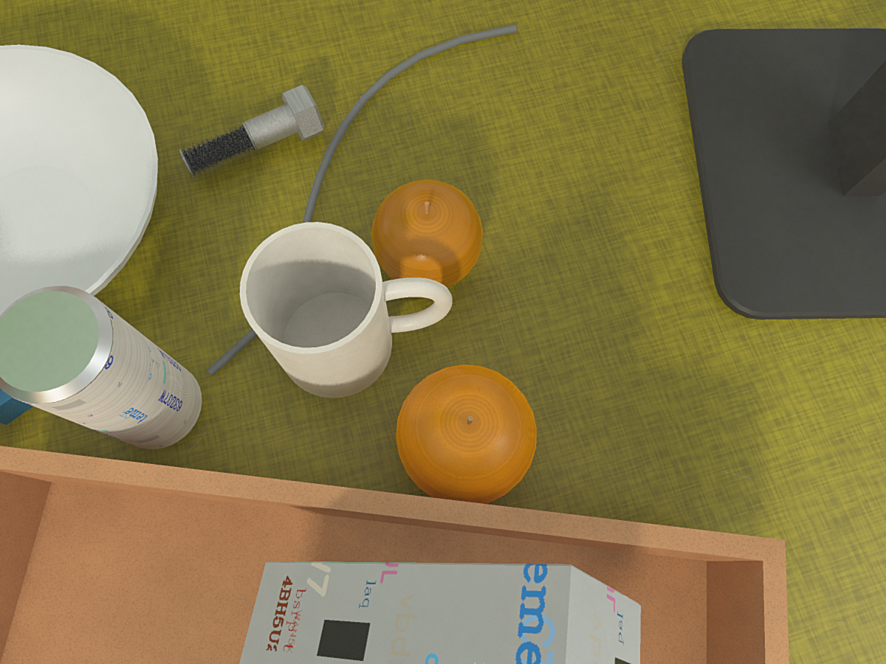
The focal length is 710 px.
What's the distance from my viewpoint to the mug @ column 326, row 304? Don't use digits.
eighteen inches
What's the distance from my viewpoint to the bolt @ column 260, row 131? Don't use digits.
eighteen inches
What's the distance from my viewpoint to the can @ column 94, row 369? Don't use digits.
twelve inches
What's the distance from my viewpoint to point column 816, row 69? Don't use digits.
twenty inches
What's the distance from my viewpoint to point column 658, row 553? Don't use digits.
fifteen inches
